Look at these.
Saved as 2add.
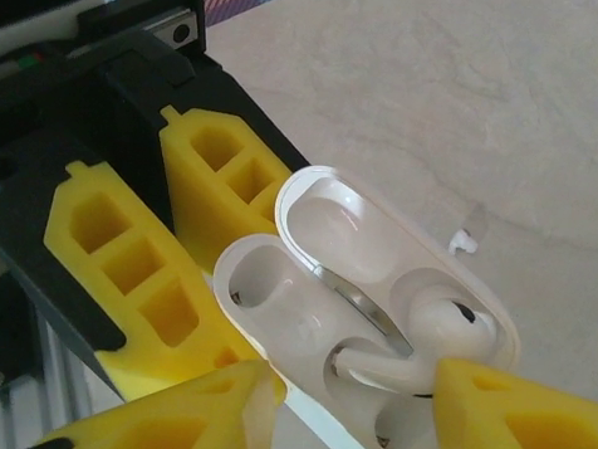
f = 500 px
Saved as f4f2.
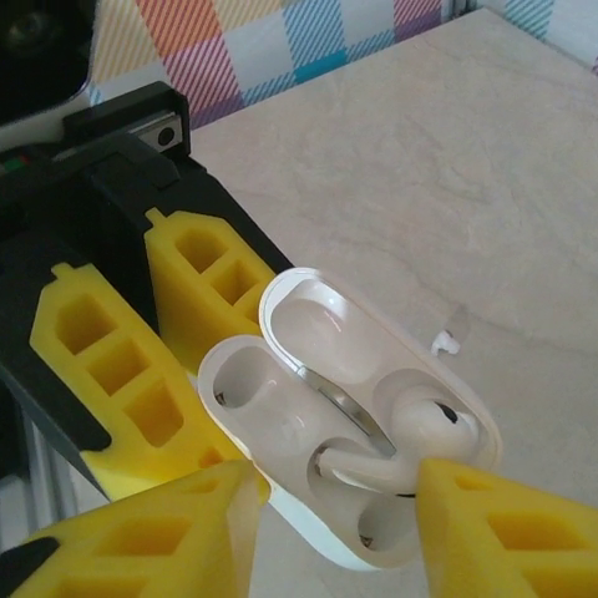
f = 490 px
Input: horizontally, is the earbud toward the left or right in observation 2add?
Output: right
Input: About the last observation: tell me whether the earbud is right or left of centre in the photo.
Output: right
